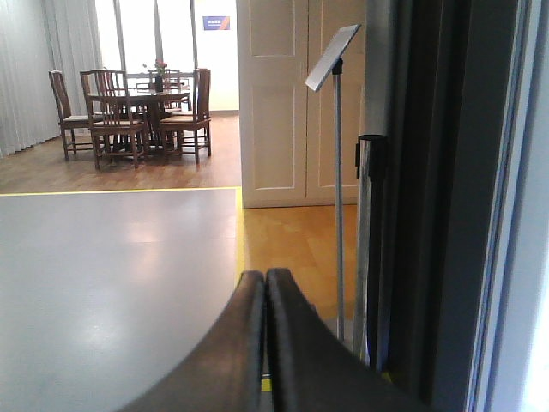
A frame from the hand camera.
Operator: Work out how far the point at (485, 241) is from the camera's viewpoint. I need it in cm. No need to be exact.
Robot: That's 39 cm.
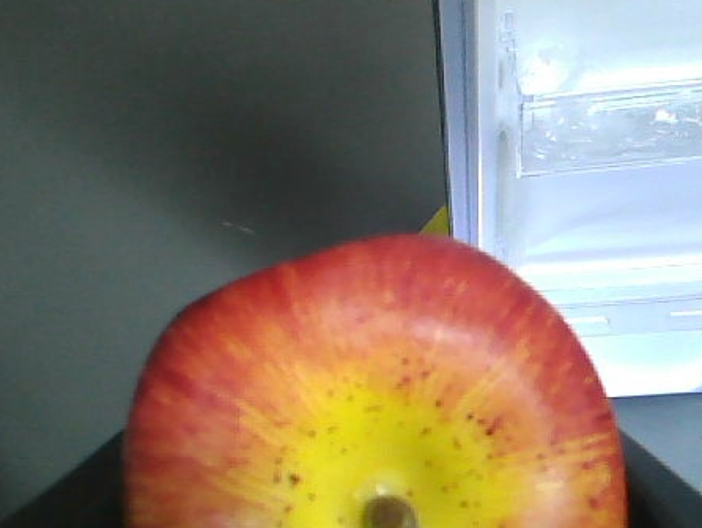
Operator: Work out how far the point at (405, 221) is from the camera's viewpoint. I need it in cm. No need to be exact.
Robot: That's 138 cm.
